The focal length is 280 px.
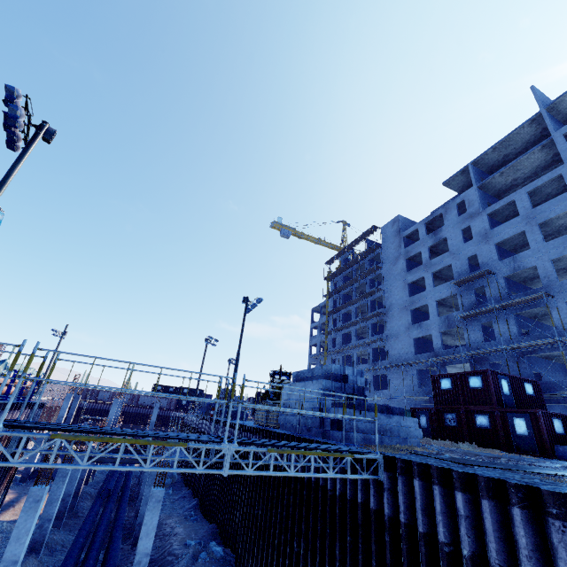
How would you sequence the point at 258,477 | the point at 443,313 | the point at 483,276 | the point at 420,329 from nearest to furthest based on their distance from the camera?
the point at 258,477, the point at 483,276, the point at 420,329, the point at 443,313

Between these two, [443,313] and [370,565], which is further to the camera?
[443,313]

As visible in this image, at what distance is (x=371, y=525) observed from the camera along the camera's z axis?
23.1ft

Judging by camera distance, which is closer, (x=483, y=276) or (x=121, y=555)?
(x=121, y=555)

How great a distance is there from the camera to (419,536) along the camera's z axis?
5883 mm

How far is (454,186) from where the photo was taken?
39.8m

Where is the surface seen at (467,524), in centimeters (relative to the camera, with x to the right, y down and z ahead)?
(335, 440, 517)

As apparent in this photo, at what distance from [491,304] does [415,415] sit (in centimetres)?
1434

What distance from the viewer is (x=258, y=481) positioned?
45.1 ft

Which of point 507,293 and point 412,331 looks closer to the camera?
point 507,293

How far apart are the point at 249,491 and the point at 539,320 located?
3232 cm

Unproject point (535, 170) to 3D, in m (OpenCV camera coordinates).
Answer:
(28.16, -12.62, 31.67)

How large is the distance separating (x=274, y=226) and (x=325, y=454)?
7245cm

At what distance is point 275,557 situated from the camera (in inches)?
414

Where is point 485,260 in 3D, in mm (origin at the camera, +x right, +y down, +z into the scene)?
(22114, -2565, 30969)

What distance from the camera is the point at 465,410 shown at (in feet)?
69.1

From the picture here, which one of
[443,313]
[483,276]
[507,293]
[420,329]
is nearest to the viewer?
[507,293]

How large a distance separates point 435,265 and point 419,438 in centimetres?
3049

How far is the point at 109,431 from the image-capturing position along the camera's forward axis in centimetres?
555

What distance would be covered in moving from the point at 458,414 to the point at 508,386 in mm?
4038

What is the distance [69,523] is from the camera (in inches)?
833

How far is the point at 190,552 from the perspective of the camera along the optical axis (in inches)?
559

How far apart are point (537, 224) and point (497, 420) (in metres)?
19.7
